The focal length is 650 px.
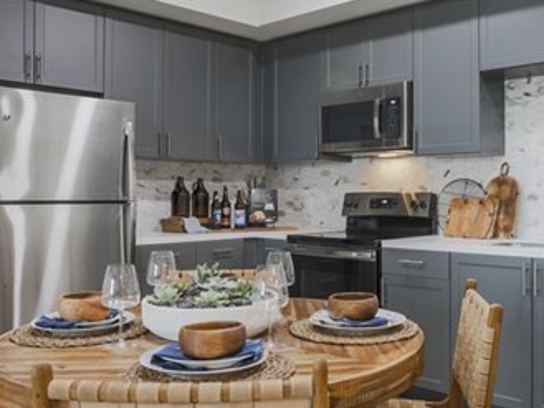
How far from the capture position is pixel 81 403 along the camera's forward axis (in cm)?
103

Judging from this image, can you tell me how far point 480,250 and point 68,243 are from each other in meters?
2.09

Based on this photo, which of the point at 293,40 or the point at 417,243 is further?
the point at 293,40

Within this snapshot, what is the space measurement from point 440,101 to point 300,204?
63.2 inches

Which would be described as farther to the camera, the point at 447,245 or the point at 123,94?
the point at 123,94

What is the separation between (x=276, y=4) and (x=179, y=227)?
5.28 ft

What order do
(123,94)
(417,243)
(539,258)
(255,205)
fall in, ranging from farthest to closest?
(255,205) → (123,94) → (417,243) → (539,258)

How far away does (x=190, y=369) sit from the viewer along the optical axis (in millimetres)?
1353

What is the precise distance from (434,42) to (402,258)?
131 cm

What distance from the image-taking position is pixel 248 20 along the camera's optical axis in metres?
4.41

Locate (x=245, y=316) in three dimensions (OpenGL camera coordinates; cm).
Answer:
(-6, -29, -166)

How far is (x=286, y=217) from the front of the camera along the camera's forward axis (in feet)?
16.6

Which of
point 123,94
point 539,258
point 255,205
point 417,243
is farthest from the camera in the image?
point 255,205

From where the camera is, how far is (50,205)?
341 centimetres

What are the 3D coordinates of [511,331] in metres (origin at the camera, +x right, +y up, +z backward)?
(1.16, -0.62, -3.01)

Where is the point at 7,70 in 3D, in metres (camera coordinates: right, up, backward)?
(-1.40, 0.71, -3.66)

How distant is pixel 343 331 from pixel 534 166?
2.34 m

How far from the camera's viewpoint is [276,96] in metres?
4.73

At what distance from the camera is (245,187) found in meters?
5.10

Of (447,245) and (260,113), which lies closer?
(447,245)

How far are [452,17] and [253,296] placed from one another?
8.51 feet

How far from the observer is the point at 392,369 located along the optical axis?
1.42m

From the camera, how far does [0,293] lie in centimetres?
325
